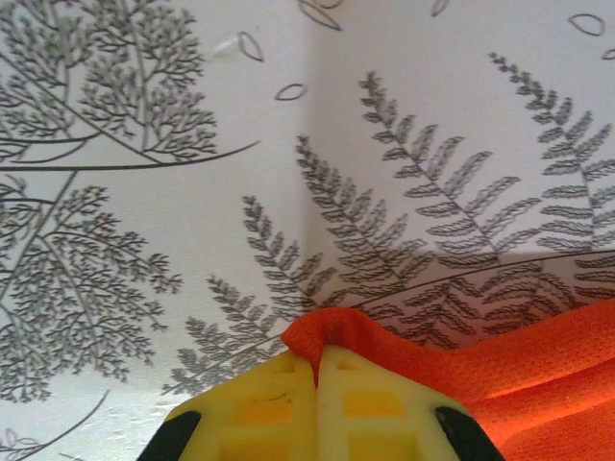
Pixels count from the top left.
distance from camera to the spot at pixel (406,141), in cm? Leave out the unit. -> 8.5
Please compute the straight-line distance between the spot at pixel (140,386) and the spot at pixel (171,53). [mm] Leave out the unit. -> 79
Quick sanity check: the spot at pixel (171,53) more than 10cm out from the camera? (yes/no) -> No.
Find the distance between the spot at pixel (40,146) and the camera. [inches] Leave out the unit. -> 3.1
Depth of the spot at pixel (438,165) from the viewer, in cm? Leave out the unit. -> 8.7
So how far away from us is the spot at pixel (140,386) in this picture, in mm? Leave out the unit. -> 93
